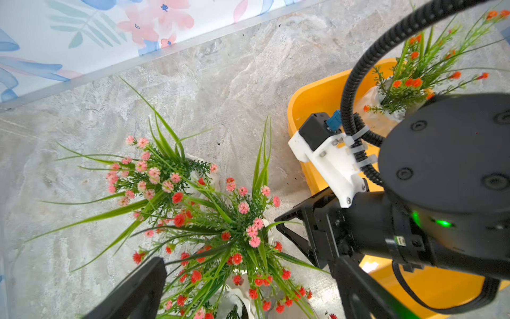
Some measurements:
Q: How should I move, left or right, to get my gripper in line with the red-flowered potted gypsophila at column 427, row 74? Reply in plain English.
A: The red-flowered potted gypsophila at column 427, row 74 is positioned to the gripper's right.
Q: how far forward must the claw go to be level with the red-flowered potted gypsophila at column 427, row 74
Roughly is fine. Reply in plain English.
A: The along-axis distance from the fingertips to the red-flowered potted gypsophila at column 427, row 74 works out to 19 centimetres.
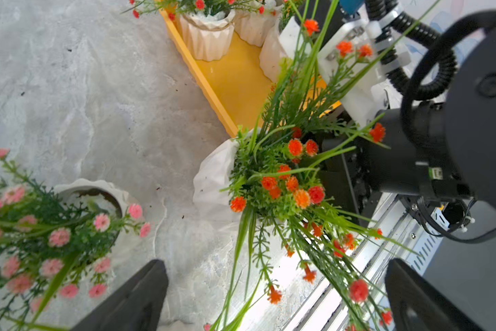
Q: How should I move, left or right, to get my gripper in line with the twine pot at column 208, row 36? Reply in plain English.
A: The twine pot at column 208, row 36 is positioned to the gripper's left.
Q: how far forward must the claw go to be level with the twine pot at column 208, row 36
Roughly is fine. Reply in plain English.
A: The along-axis distance from the fingertips to the twine pot at column 208, row 36 works out to 31 centimetres.
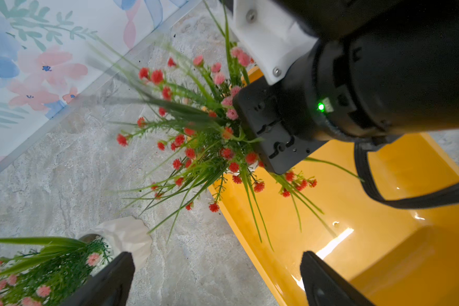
Q: How should I move, left or right, to get my gripper in line with the red-flowered potted gypsophila at column 34, row 279? Reply in plain English.
A: The red-flowered potted gypsophila at column 34, row 279 is positioned to the gripper's left.
Q: how far forward must the claw go to be level with the red-flowered potted gypsophila at column 34, row 279
Roughly is fine. Reply in plain English.
A: The along-axis distance from the fingertips to the red-flowered potted gypsophila at column 34, row 279 works out to 4 centimetres.
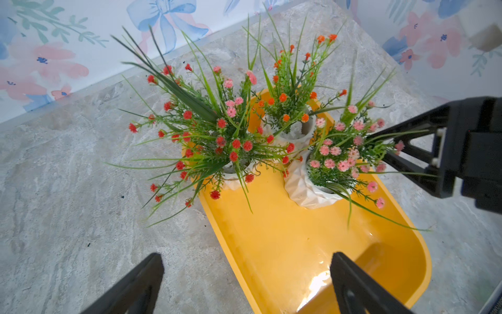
Q: How should I move, left or right, to get my gripper in line with the red-flowered potted gypsophila at column 203, row 120? Reply in plain English.
A: The red-flowered potted gypsophila at column 203, row 120 is positioned to the gripper's left.
Q: how far forward must the claw go to be level with the white faceted pot at column 307, row 195
Roughly is fine. Reply in plain English.
A: The along-axis distance from the fingertips to the white faceted pot at column 307, row 195 works out to 15 centimetres.
